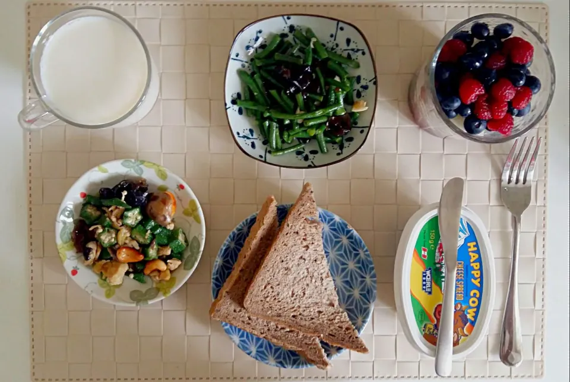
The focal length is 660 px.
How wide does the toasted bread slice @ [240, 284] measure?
9.0 cm
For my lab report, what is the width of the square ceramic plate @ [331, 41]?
13.2 cm
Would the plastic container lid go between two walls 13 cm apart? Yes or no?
yes
